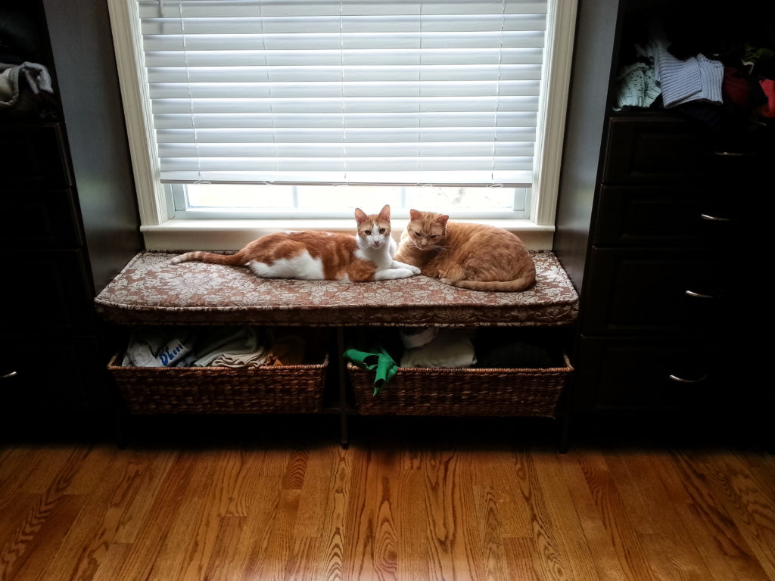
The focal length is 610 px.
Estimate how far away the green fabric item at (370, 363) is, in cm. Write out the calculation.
Endpoints: (347, 349), (379, 392)
Actual size: about 16.0 cm
Size in the image = sqrt((379 - 347)^2 + (392 - 349)^2) = 54 px
Depth = focal length * actual size / size in the image = 610 * 16.0 / 54 = 180.7 cm
